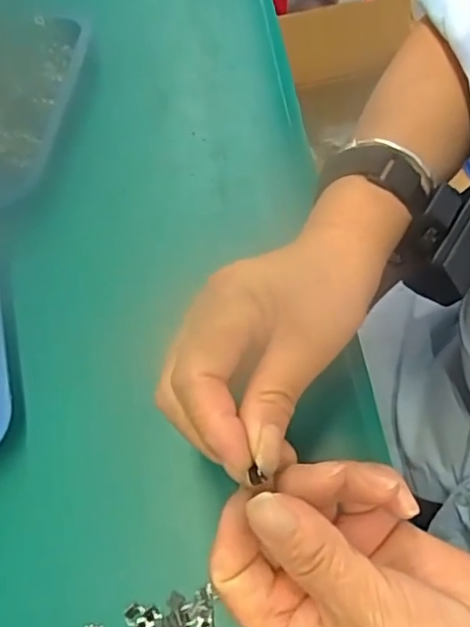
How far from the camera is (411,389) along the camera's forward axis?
0.45 meters

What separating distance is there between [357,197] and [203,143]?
137 mm

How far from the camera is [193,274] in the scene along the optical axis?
376mm

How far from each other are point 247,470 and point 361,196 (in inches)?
5.80

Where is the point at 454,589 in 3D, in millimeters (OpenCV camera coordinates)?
(85, 105, 217)

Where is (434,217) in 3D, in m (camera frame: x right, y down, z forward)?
(0.102, -0.049, 0.283)

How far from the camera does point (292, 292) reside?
23.5 cm

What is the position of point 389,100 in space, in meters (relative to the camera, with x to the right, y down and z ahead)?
(0.091, -0.123, 0.325)

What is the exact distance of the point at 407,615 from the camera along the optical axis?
194mm

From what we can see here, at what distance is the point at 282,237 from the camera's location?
14.16 inches

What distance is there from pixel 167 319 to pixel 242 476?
171 mm

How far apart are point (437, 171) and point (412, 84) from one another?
2.10 inches

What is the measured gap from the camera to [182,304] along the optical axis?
0.37 metres

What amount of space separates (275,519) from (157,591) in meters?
0.11

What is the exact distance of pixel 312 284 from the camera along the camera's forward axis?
0.24m

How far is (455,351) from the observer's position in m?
0.43

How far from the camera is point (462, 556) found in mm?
229
